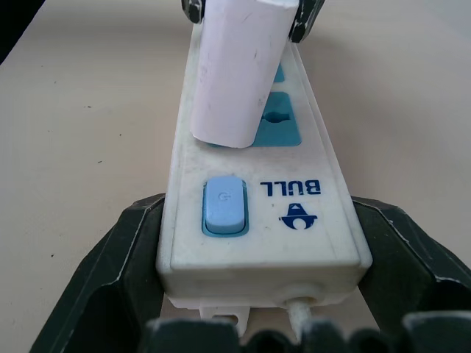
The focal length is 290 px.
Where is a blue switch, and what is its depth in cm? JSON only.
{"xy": [222, 205], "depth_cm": 7.8}
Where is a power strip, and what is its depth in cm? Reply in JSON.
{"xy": [257, 169], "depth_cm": 9.0}
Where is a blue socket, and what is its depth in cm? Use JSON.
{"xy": [280, 129], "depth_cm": 10.3}
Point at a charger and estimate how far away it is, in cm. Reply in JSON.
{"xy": [239, 73], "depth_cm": 7.9}
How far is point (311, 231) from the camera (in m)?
0.077
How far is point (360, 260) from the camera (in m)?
0.071
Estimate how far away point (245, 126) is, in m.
0.089
